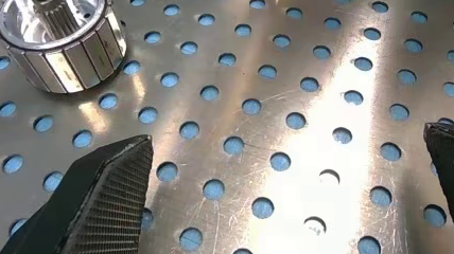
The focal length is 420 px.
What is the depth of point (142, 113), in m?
0.139
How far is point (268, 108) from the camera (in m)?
0.139
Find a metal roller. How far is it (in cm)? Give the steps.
Pixel: (59, 30)
Opposite edges: (9, 53), (114, 13)
Apparent span = √((114 − 9)² + (53 − 13)²) = 112 px
Physical span ≈ 3.4 cm
Distance from the camera = focal length × physical span ÷ apparent span = 420 × 3.4 ÷ 112 = 12.8 cm
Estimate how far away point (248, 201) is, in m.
0.122
